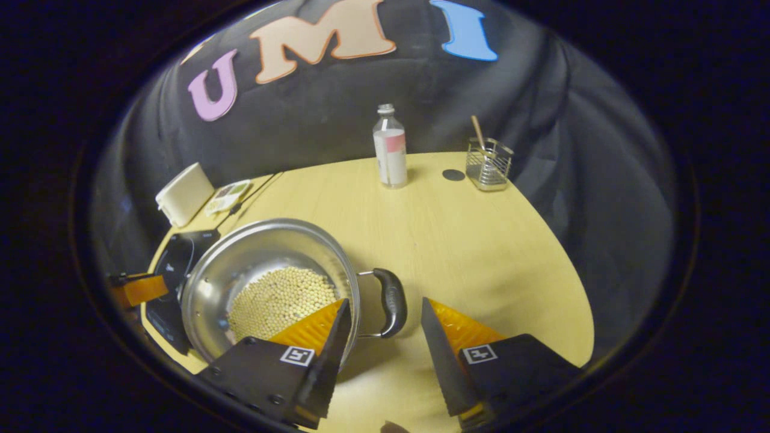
> How wide must the gripper open to fit around the small bottle located at (388,130)?
I'd say 5.6 cm.
> What's the distance from my viewpoint to the pot located at (281,242)?
It's 24.3 cm away.
> How far from the camera would you say the small bottle located at (388,130) is?
Close to 31.6 cm.
